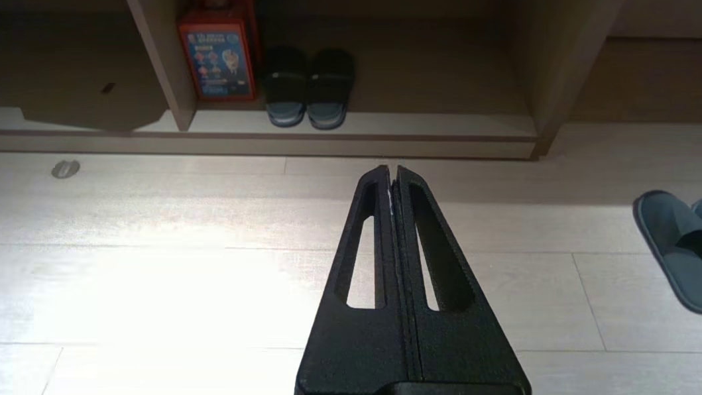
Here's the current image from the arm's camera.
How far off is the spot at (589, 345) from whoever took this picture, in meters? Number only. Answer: 0.734
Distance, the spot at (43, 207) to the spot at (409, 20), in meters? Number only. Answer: 1.022
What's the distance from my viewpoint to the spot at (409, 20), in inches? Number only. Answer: 48.1
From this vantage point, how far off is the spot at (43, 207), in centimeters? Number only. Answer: 90.3
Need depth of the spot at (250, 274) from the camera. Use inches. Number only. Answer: 32.0
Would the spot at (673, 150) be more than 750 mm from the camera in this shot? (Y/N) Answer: Y.
